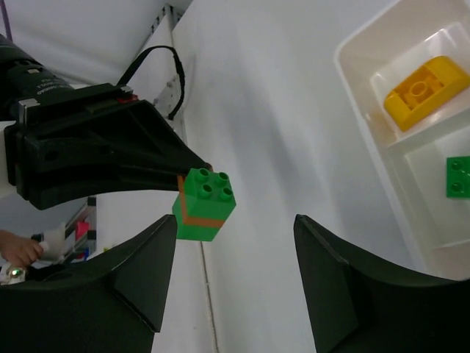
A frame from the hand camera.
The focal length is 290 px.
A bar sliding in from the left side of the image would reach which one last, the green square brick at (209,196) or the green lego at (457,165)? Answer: the green lego
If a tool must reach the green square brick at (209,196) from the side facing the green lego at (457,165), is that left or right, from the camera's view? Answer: right
